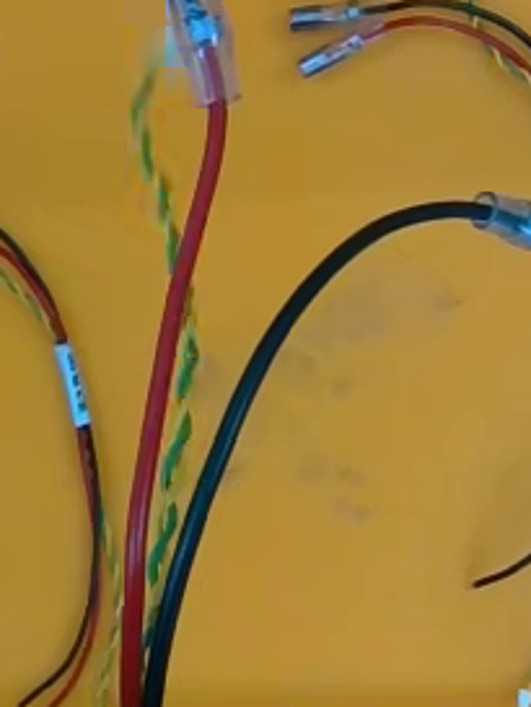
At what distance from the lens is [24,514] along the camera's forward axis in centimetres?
28.7

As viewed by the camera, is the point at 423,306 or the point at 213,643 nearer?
the point at 423,306

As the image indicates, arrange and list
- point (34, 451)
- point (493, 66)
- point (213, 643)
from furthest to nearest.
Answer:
point (213, 643)
point (34, 451)
point (493, 66)

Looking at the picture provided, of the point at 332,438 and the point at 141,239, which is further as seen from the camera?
the point at 332,438

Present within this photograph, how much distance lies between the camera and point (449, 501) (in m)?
0.292

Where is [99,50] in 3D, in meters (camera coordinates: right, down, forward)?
(-0.041, -0.075, 0.246)

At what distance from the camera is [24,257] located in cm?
26.2

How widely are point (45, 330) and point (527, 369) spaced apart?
5.02 inches

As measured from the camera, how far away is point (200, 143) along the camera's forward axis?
0.836 ft

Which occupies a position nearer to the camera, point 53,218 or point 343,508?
point 53,218

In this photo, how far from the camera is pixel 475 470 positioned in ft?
0.948

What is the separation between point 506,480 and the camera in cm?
29.0

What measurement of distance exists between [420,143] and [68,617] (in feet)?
0.545

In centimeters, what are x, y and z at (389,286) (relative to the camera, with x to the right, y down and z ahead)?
(3.2, -1.8, 27.0)

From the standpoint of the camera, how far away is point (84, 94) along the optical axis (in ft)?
0.817

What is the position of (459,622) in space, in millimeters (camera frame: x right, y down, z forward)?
(54, 76, 305)

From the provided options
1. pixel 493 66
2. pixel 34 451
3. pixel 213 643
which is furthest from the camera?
pixel 213 643

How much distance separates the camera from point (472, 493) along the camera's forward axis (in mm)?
291

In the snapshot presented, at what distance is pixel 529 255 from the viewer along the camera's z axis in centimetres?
27.0

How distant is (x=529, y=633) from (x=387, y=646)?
0.132 feet

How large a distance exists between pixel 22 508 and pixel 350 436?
0.308 ft

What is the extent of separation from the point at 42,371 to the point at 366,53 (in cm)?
11.8

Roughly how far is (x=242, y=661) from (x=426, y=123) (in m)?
0.162
